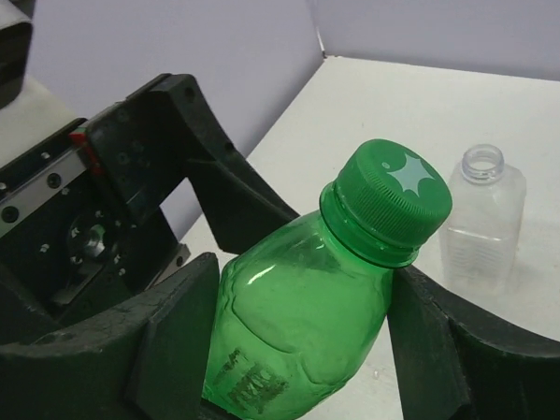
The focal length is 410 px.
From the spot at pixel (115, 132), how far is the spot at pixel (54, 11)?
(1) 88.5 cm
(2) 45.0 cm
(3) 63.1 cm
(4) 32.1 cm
(2) 45.0 cm
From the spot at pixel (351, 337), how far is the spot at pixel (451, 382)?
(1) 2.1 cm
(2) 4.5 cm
(2) 4.5 cm
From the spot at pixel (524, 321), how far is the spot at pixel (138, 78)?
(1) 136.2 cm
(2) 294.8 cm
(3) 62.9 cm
(3) 62.9 cm
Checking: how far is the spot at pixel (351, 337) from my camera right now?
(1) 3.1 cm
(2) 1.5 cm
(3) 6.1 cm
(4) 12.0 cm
(4) 12.0 cm
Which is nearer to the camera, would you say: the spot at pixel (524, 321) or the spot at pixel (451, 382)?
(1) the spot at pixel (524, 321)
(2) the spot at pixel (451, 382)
(2) the spot at pixel (451, 382)
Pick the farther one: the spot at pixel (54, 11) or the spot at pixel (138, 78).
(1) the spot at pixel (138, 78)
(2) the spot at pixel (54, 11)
(1) the spot at pixel (138, 78)
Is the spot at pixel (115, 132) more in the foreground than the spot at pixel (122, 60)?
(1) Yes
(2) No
(1) Yes
